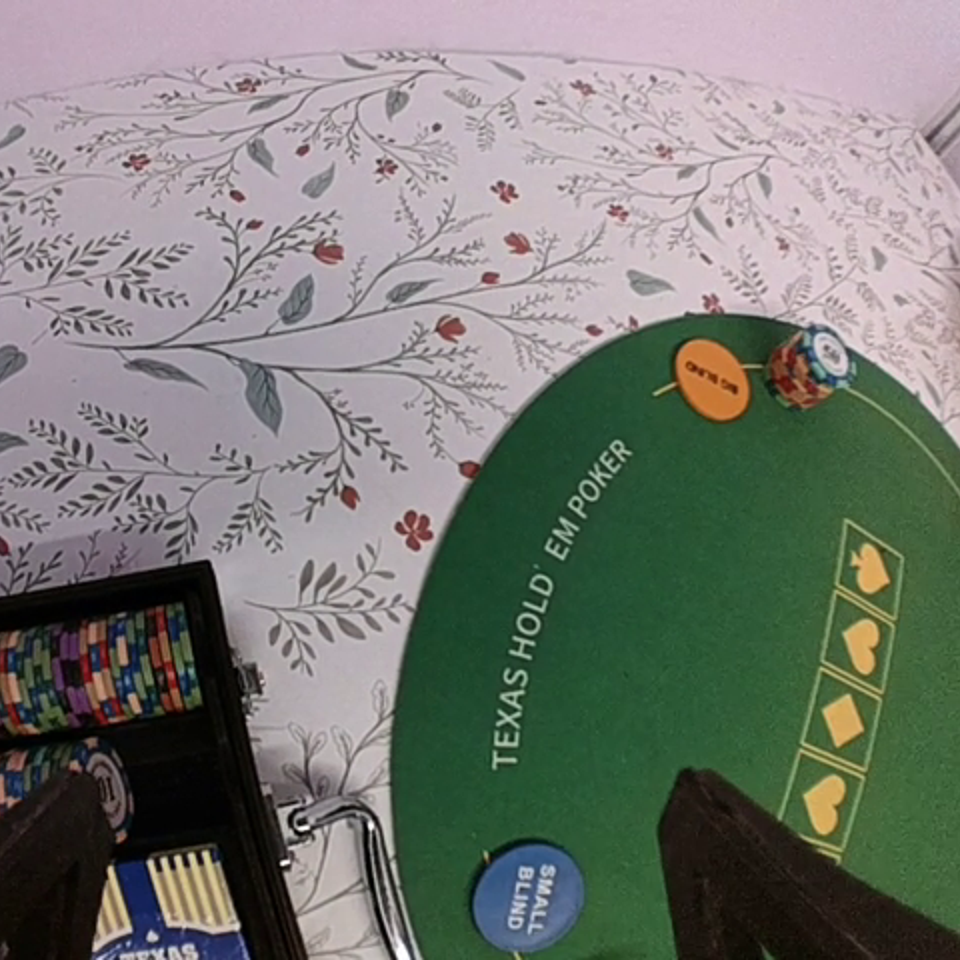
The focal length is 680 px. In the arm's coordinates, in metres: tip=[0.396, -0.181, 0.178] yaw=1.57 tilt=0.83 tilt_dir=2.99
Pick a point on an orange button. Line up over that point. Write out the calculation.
Orange button: at (715, 385)
Going straight down, the gripper lands at: (314, 758)
Offset right in the image ~ 0.210 m
Offset up in the image ~ 0.181 m
Image right, in the arm's axes = (cos(yaw), sin(yaw)) = (cos(1.57), sin(1.57)) = (0.001, 1.000)
Image up, in the arm's axes = (-sin(yaw), cos(yaw)) = (-1.000, 0.001)
Move = offset right * image right + offset up * image up = 0.210 * (0.001, 1.000) + 0.181 * (-1.000, 0.001) = (-0.181, 0.210) m
Goal = tip + move = (0.396, -0.181) + (-0.181, 0.210) = (0.215, 0.029) m
Distance to move = sqrt((-0.181)**2 + 0.210**2) = 0.277 m
Lined up before moving (within 0.02 m)? 0.277 >= 0.02, so no
